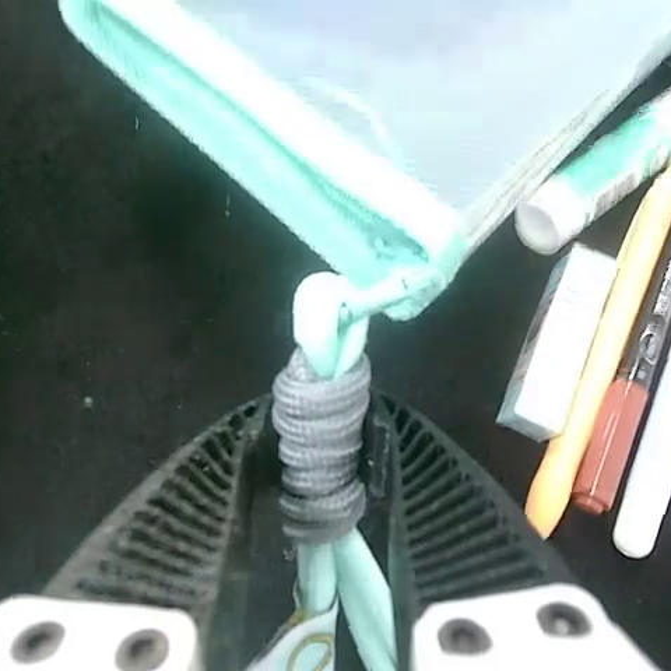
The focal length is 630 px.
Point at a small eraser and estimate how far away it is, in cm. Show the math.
Pixel: (555, 343)
Edges: (524, 436), (589, 249)
Size in the image = sqrt((589 - 524)**2 + (436 - 249)**2) = 198 px
Actual size ~ 6.5 cm
Distance = focal length * actual size / size in the image = 630 * 6.5 / 198 = 20.7 cm
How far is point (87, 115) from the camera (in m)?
0.207
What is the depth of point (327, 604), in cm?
13.5
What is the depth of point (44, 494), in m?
0.169
